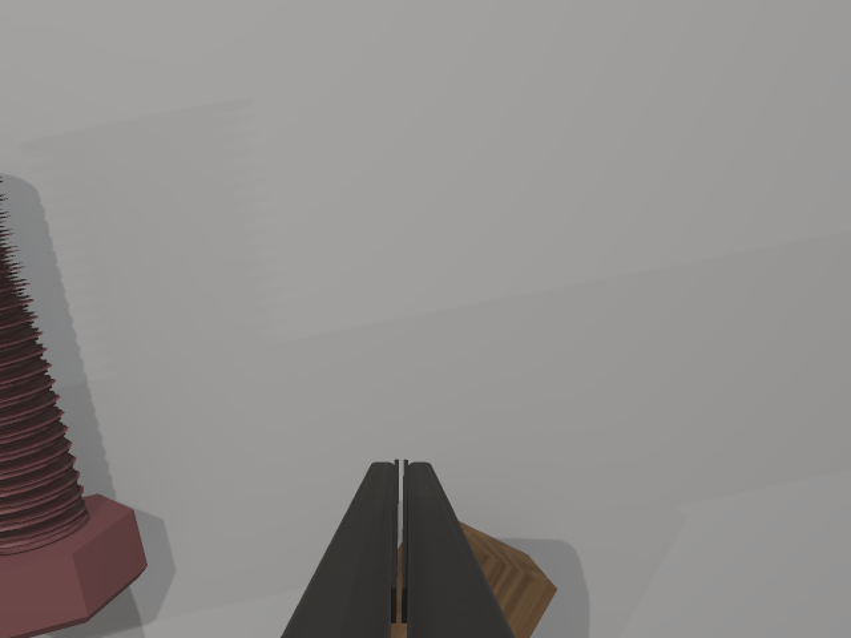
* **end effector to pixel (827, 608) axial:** 4.7 centimetres
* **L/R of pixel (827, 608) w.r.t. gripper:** right
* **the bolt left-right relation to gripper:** left
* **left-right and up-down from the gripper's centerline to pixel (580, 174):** right by 4.2 centimetres, up by 3.5 centimetres
